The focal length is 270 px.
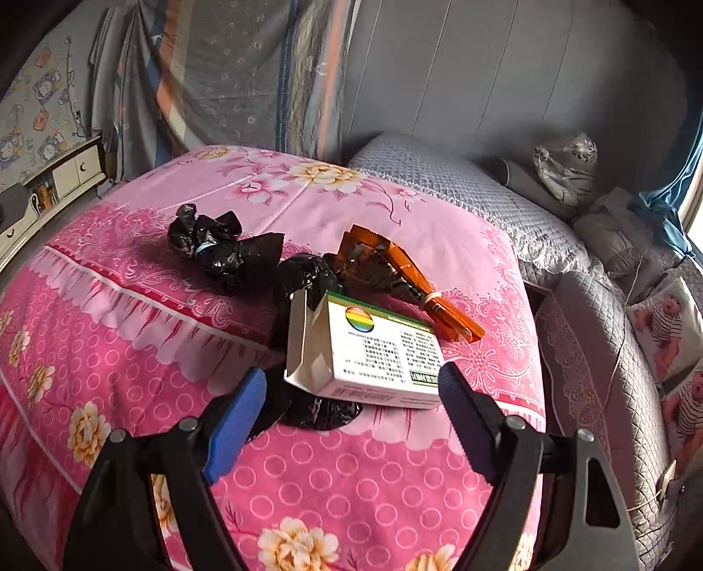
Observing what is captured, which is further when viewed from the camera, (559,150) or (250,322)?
(559,150)

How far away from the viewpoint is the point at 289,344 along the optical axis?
0.475 ft

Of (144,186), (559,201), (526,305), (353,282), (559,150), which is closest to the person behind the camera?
(353,282)

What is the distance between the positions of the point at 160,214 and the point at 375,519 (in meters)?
0.41

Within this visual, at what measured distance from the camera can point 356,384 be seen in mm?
135

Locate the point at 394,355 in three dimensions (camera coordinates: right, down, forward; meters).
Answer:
(0.027, 0.035, 0.163)

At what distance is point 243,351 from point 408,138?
167.3cm

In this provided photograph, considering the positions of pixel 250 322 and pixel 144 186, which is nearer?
pixel 250 322

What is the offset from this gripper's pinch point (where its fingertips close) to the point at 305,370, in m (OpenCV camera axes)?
(-0.026, 0.001, 0.009)

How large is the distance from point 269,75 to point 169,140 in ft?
2.57

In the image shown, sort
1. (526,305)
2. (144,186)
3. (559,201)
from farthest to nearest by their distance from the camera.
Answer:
(559,201), (144,186), (526,305)

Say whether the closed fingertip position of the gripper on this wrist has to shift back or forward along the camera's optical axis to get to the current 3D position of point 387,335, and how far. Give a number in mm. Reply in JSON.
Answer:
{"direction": "forward", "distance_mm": 43}

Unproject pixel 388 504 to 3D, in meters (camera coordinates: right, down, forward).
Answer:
(0.023, 0.126, 0.129)

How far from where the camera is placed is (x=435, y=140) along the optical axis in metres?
1.48

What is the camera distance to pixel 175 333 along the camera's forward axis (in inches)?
7.42

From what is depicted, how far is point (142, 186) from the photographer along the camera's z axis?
335 millimetres

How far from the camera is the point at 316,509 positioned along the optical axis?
0.403 feet

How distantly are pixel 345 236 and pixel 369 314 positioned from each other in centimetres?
11.3

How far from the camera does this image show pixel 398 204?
15.79 inches

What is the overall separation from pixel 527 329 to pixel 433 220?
0.21 metres

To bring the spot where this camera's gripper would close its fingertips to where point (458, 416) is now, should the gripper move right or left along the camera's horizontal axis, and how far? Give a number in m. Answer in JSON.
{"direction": "right", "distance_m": 0.039}

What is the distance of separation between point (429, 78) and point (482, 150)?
0.59 metres

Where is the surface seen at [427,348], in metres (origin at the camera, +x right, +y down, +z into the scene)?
(0.054, 0.036, 0.186)

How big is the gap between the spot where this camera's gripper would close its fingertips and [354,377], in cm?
0.7

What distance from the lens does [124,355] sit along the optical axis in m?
0.16

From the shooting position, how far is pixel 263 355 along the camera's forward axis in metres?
0.19
